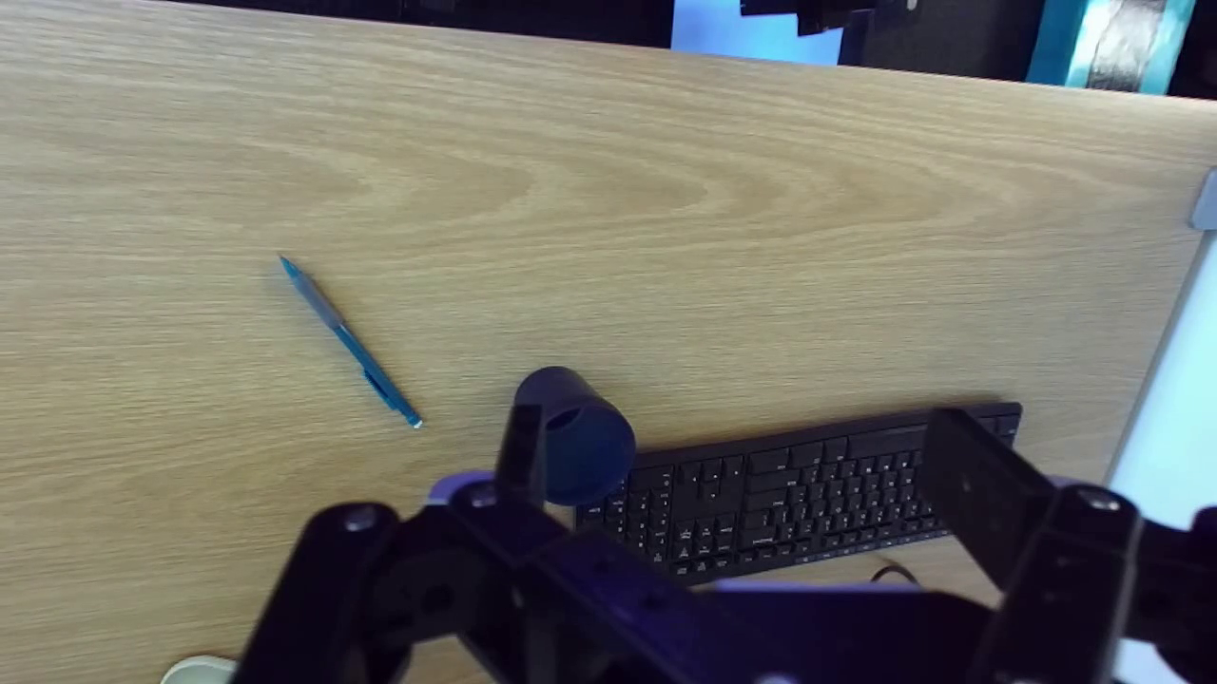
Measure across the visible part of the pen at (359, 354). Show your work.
Physical size: about 14.3 cm
Edges: (282, 256), (416, 427)
Size in pixels = sqrt((416 - 282)^2 + (427 - 256)^2) = 217 px
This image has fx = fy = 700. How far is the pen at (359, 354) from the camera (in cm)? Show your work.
Distance = focal length * physical size / size in pixels = 700 * 14.3 / 217 = 46.1 cm
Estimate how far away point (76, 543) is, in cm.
45.7
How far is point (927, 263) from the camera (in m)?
0.562
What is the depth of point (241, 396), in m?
0.449
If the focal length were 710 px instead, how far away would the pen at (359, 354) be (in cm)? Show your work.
Distance = focal length * physical size / size in pixels = 710 * 14.3 / 217 = 46.8 cm
